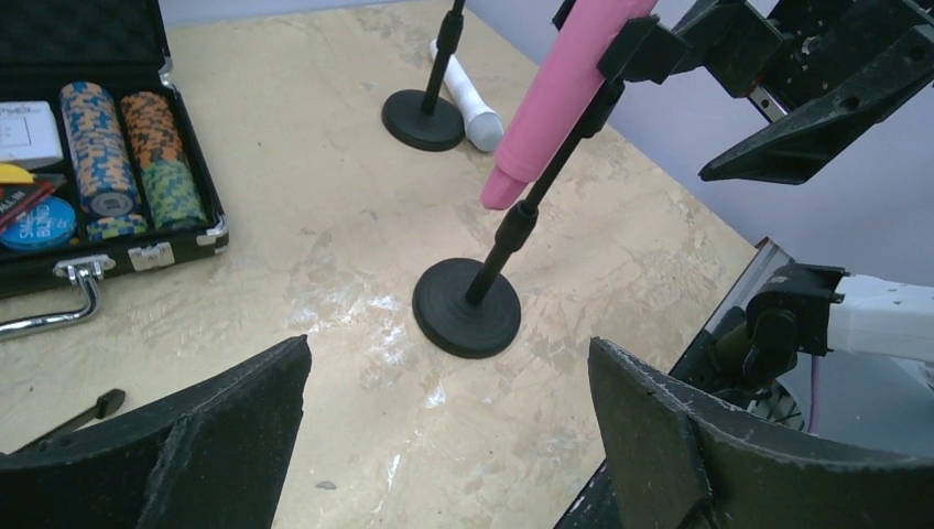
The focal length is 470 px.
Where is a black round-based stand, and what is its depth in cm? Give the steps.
Location: (468, 327)
Endpoints: (421, 278), (513, 339)
Apparent size = √((513 − 421)² + (339 − 278)²) = 110 px
Actual size ≈ 10.7 cm
Depth = focal length × actual size ÷ apparent size = 470 × 10.7 ÷ 110 = 45.7 cm
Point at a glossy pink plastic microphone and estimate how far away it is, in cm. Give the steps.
Location: (568, 79)
Endpoints: (534, 79), (583, 111)
Apparent size = √((583 − 534)² + (111 − 79)²) = 59 px
Actual size ≈ 3.1 cm
Depth = focal length × actual size ÷ apparent size = 470 × 3.1 ÷ 59 = 24.7 cm
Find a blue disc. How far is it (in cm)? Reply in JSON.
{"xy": [43, 228], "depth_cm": 36.8}
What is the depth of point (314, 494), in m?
0.336
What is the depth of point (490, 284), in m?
0.438
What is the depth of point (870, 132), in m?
0.589
